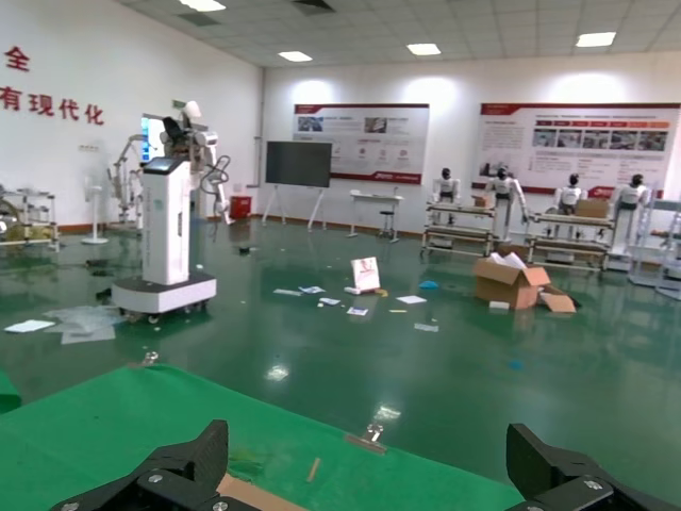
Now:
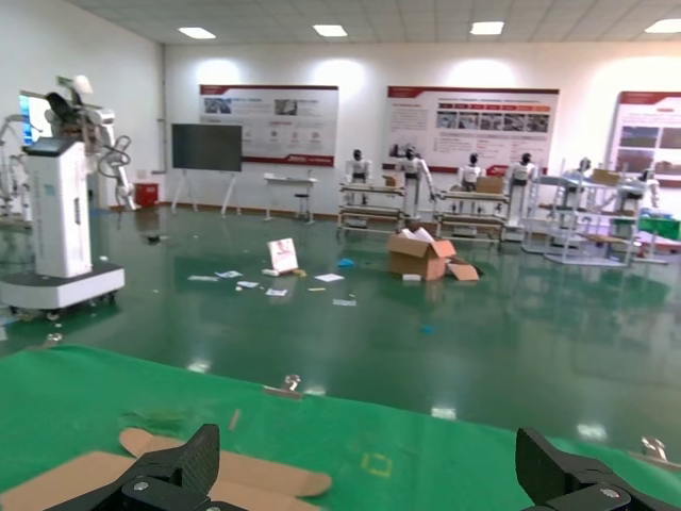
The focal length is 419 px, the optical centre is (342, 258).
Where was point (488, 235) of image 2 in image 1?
[588, 263]
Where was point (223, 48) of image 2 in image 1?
[319, 69]
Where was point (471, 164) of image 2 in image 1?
[571, 185]
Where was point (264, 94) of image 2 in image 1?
[355, 112]
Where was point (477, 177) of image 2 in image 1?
[577, 199]
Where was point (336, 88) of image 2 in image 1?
[427, 106]
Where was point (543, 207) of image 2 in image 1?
[656, 234]
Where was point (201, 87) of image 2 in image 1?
[296, 107]
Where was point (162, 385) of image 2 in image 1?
[245, 420]
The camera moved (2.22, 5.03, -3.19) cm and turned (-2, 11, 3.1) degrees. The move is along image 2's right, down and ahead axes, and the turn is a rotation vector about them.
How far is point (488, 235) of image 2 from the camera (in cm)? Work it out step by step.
Same point in image 1: (588, 263)
Lens distortion: small
Without the rotation = (588, 263) rotated by (2, -11, -3.1) degrees = (489, 238)
Disparity in y = 238 - 235 = 3 px, too small to triangulate
Depth by eye ≈ 652.1 cm
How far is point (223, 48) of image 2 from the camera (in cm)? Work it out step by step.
Same point in image 1: (319, 69)
Lens distortion: small
Without the rotation = (319, 69) rotated by (2, -11, -3.1) degrees = (224, 48)
Disparity in x = 224 - 223 = 1 px, too small to triangulate
Depth by eye ≈ 693.5 cm
